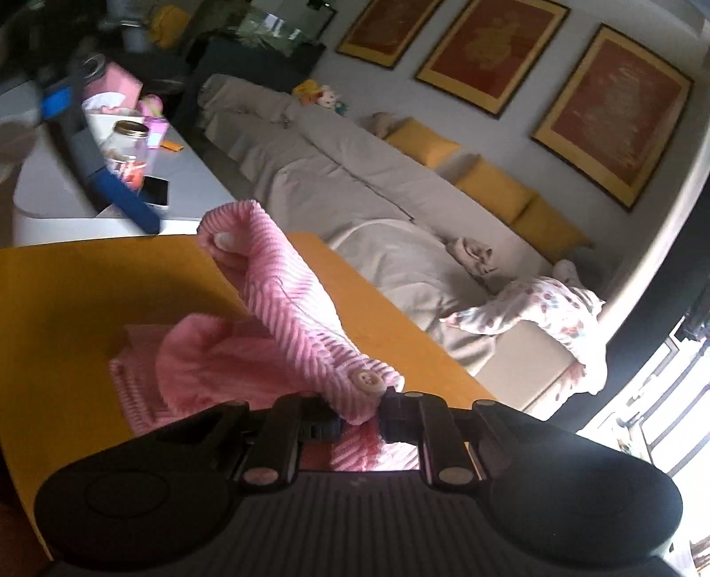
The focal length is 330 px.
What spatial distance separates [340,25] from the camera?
211.6 cm

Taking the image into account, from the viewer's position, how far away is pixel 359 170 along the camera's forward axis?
1827 mm

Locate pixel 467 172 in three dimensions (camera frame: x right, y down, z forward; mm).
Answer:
(590, -696, 1631)

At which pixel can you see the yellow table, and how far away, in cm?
(89,284), 22.9 cm

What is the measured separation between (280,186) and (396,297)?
731 mm

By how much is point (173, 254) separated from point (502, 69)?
2083mm

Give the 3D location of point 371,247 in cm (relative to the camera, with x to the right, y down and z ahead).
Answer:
(4.5, -18.9, 113.5)

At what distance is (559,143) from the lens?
1.388 metres

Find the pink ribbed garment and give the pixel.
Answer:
[284,320]

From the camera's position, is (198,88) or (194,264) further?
(198,88)

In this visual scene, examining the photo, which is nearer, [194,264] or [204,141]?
[194,264]

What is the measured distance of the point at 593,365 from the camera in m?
0.742

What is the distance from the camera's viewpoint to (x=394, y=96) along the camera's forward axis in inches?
75.84

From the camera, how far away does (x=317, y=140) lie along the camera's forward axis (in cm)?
198.1

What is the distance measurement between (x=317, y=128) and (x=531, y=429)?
230.0 centimetres

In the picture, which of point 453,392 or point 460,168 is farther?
point 460,168

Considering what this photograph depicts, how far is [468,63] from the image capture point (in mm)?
1609

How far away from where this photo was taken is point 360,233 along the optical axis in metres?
1.160

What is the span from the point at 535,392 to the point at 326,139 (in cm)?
186.8
